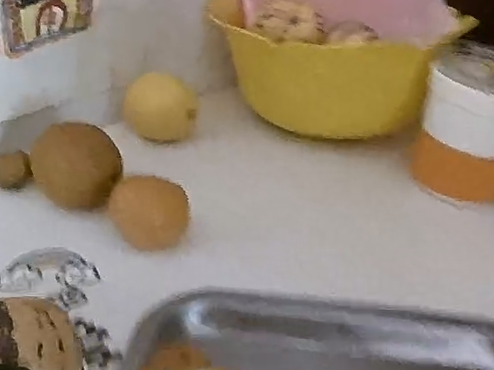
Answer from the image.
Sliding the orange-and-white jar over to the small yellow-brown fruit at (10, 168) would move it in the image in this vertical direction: down.
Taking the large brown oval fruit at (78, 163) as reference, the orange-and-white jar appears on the right side in the photo.
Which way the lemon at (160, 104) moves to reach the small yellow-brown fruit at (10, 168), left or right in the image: left.
